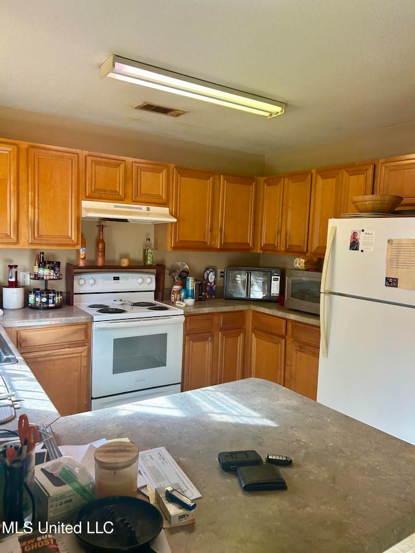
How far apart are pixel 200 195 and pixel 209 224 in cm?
28

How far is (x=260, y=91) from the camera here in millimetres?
2578

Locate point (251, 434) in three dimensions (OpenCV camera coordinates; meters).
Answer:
(0.14, 0.49, 1.29)

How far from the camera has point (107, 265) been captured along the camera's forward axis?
11.9 ft

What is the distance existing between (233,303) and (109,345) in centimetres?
125

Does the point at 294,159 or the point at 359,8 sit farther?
the point at 294,159

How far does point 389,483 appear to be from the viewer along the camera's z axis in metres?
1.07

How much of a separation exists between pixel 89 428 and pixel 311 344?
2.29 meters

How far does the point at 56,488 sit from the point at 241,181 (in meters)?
3.47

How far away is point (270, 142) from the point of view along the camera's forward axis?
3.95 m

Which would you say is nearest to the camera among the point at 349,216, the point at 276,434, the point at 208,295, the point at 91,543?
the point at 91,543

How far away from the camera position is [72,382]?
3.03 metres

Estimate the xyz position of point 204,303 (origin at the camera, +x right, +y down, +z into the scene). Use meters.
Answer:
(-0.03, 0.25, 3.80)

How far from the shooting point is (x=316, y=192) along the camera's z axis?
3482 millimetres

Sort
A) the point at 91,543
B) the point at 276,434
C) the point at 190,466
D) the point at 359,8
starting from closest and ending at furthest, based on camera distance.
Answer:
the point at 91,543 → the point at 190,466 → the point at 276,434 → the point at 359,8

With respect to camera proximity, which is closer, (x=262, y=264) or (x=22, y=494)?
(x=22, y=494)

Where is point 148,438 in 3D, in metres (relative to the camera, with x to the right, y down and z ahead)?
(-0.18, 0.49, 1.25)

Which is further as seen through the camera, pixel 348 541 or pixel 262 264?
pixel 262 264

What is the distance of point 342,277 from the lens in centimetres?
280

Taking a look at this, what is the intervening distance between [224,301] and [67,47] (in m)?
2.48

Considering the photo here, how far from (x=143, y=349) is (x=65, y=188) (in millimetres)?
1380

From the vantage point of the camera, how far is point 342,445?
126 cm

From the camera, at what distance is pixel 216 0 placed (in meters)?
1.64
